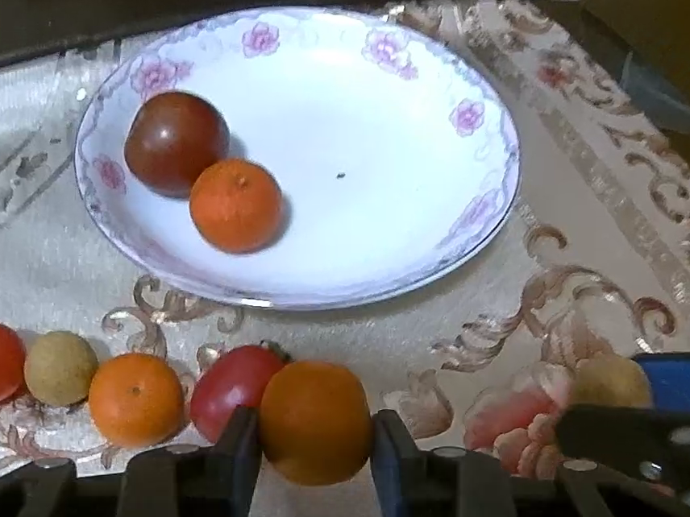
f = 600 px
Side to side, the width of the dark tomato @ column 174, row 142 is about 0.040 meters.
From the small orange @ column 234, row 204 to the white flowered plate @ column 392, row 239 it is 0.063 meters.
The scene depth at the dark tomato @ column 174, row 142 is 0.215 meters.
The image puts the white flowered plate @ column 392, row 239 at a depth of 0.230 meters.
